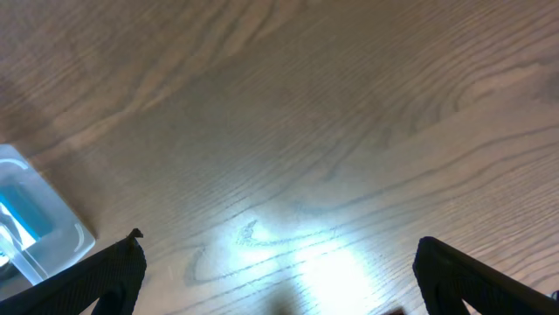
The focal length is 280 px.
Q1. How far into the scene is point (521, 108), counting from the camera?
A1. Approx. 31.4 centimeters

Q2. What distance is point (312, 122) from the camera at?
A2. Approx. 32.7 centimeters

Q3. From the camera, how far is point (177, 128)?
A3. Approx. 33.4 centimeters

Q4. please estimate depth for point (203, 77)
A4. Approx. 32.2 centimeters

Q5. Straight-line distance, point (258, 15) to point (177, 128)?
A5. Approx. 15.7 centimeters

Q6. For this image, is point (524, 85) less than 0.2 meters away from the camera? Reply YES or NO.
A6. NO

